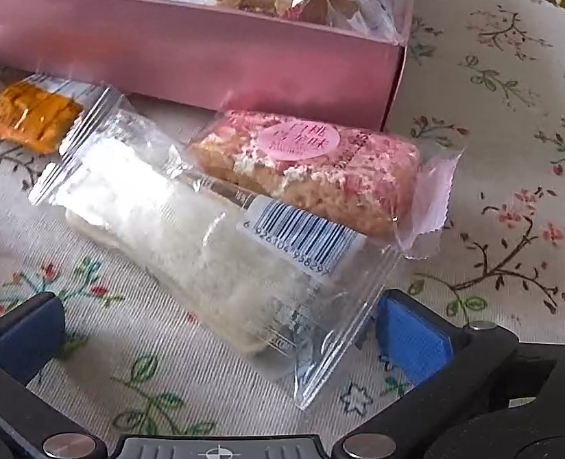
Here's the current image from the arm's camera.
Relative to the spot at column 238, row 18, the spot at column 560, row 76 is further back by eight centimetres.
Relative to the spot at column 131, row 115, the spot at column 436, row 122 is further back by four centimetres.
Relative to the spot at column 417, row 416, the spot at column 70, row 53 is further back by twelve centimetres.
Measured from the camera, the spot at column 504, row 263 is seventeen centimetres away.
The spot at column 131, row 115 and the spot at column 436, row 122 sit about thirteen centimetres from each other.
